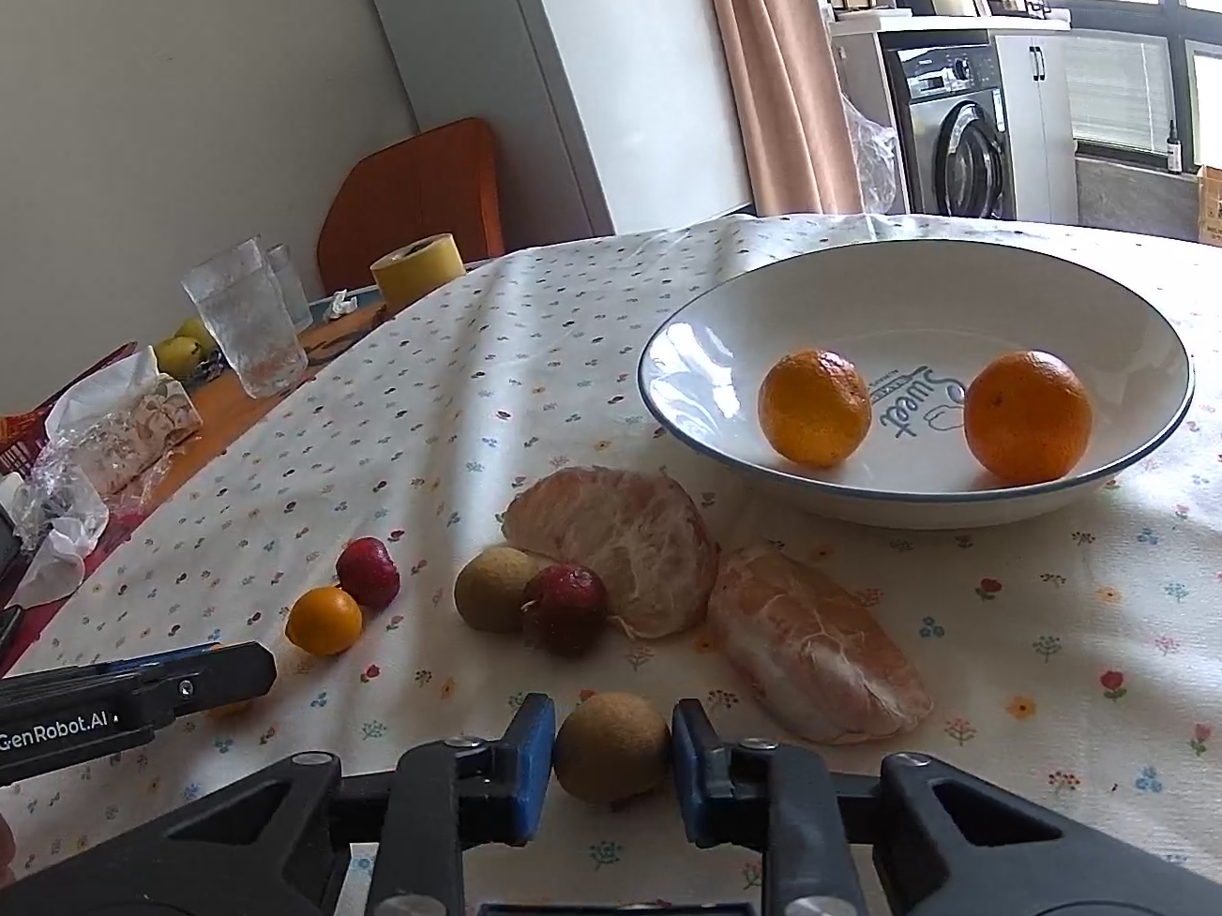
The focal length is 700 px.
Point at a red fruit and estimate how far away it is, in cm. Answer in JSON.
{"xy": [364, 570], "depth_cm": 24.1}
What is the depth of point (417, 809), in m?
0.076
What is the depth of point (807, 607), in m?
0.171
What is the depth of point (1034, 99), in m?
1.617
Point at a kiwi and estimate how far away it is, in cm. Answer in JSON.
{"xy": [614, 739], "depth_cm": 13.1}
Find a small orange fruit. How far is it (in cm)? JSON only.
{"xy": [1026, 413], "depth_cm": 17.8}
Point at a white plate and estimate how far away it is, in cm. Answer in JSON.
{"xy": [916, 312], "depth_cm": 28.8}
